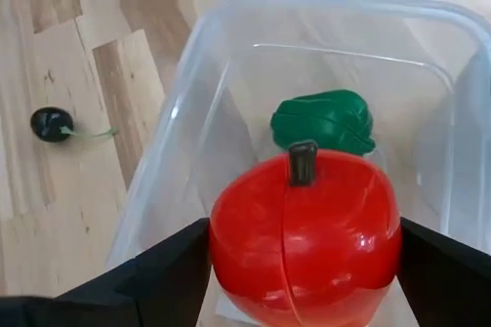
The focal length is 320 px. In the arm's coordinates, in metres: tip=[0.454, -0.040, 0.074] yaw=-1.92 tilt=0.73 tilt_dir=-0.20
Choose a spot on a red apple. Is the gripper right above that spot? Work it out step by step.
Red apple: at (299, 239)
Spot straight below the gripper: (305, 229)
Error right in the picture ~ 0.000 m
Error up in the picture ~ -0.009 m
Picture right, in the arm's axes = (cos(yaw), sin(yaw)) = (cos(-1.92), sin(-1.92)) = (-0.342, -0.940)
Picture up, in the arm's axes = (-sin(yaw), cos(yaw)) = (0.940, -0.342)
Move = error right * picture right + error up * picture up = 0.000 * (-0.342, -0.940) + (-0.009) * (0.940, -0.342) = (-0.008, 0.003) m
Goal = tip + move = (0.454, -0.040) + (-0.008, 0.003) = (0.446, -0.037) m
Length of the move = sqrt((-0.008)**2 + 0.003**2) = 0.009 m
Lined up (within 0.02 m)? 0.009 < 0.02, so yes
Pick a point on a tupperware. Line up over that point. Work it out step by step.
Tupperware: at (200, 88)
Spot straight below the gripper: (305, 229)
Error right in the picture ~ -0.073 m
Error up in the picture ~ 0.116 m
Picture right, in the arm's axes = (cos(yaw), sin(yaw)) = (cos(-1.92), sin(-1.92)) = (-0.342, -0.940)
Picture up, in the arm's axes = (-sin(yaw), cos(yaw)) = (0.940, -0.342)
Move = error right * picture right + error up * picture up = -0.073 * (-0.342, -0.940) + 0.116 * (0.940, -0.342) = (0.134, 0.029) m
Goal = tip + move = (0.454, -0.040) + (0.134, 0.029) = (0.588, -0.011) m
Length of the move = sqrt(0.134**2 + 0.029**2) = 0.137 m
Lined up already (within 0.02 m)? 0.137 >= 0.02, so no
